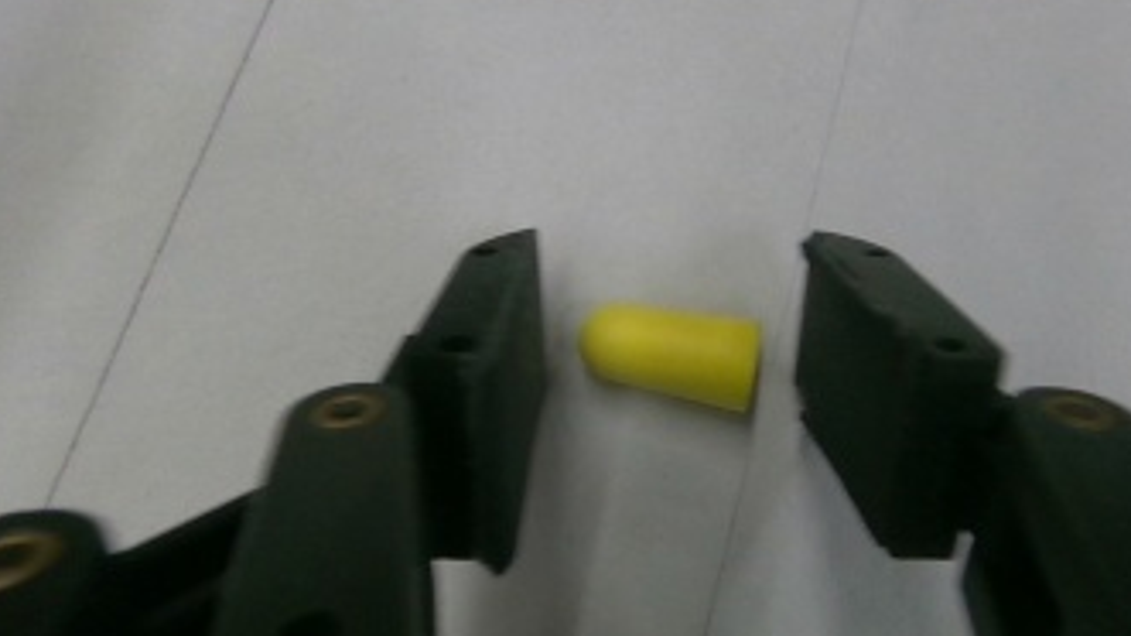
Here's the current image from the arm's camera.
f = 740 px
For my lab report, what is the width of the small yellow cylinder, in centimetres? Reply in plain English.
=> Width-wise, the small yellow cylinder comes in at 1.1 centimetres.
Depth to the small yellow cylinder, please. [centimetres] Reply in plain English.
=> The small yellow cylinder lies at roughly 9.9 centimetres from the camera.
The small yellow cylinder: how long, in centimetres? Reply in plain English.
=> Measured end to end, the small yellow cylinder is approximately 2.4 centimetres.
